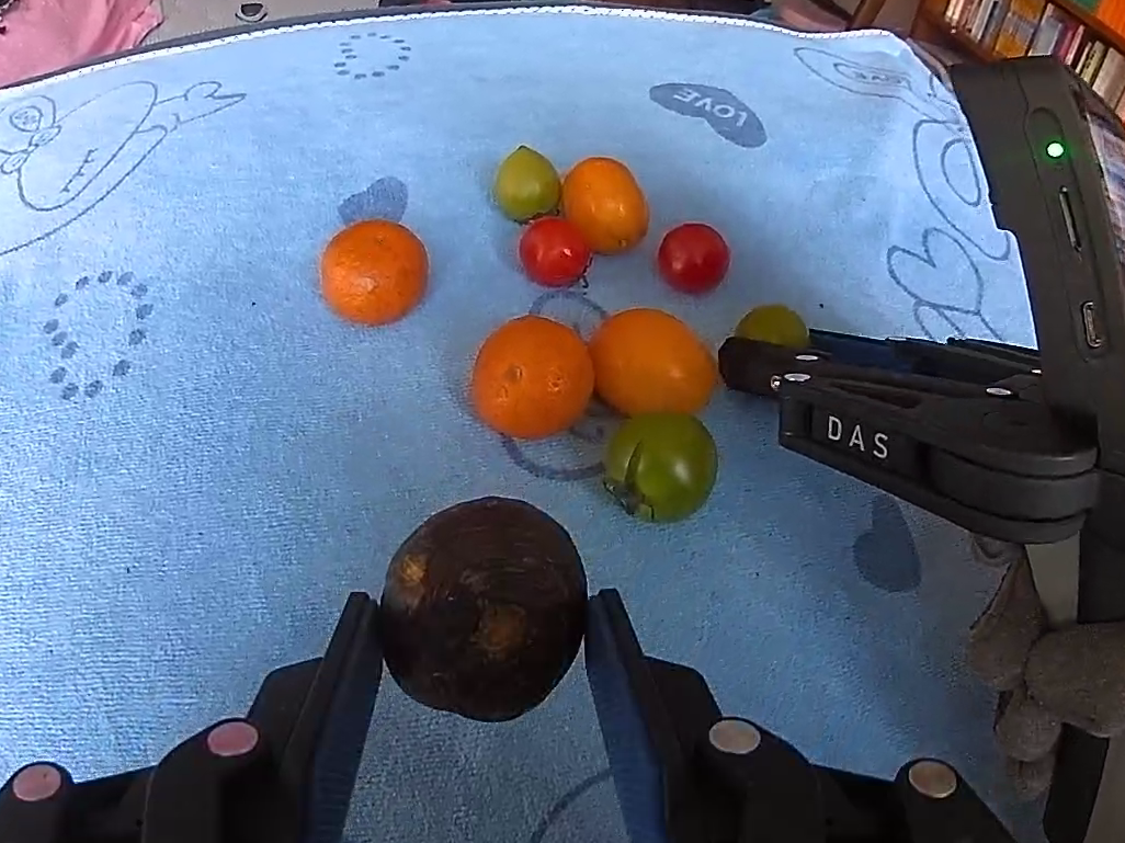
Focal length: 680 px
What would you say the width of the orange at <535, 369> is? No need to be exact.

About 0.04 m.

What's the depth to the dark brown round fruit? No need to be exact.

About 0.11 m.

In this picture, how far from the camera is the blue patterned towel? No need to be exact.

About 0.20 m.

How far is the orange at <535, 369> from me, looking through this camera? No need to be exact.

About 0.20 m.

